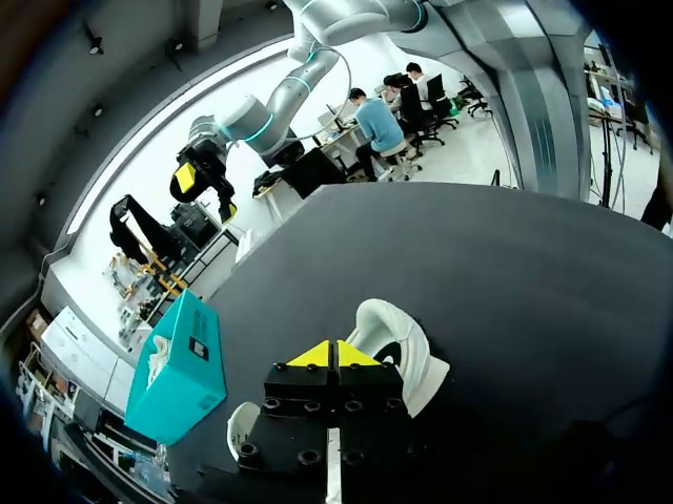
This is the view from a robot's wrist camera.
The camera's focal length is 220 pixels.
what depth is the spot at pixel (279, 276) at
Report lengths in centimeters.
58.2 centimetres
what depth is the spot at pixel (510, 238) at
Report lengths in centimeters.
25.4 centimetres
what depth is the spot at pixel (322, 69) at
Report lengths in centimeters.
50.1 centimetres
what depth is the spot at pixel (304, 172) at
Report lengths in centimeters.
184.9 centimetres
what depth is the spot at pixel (415, 292) at
Report lengths in centimeters.
30.2 centimetres
what depth is the spot at pixel (468, 379) at
Report lengths in centimeters.
17.5 centimetres
Find the distance between the spot at pixel (224, 177) and the camera. Report lengths in centimeters.
35.1 centimetres
Report the point-to-point distance between the spot at pixel (224, 177) and the spot at pixel (510, 238). Report lengths in centimeters.
48.6 centimetres
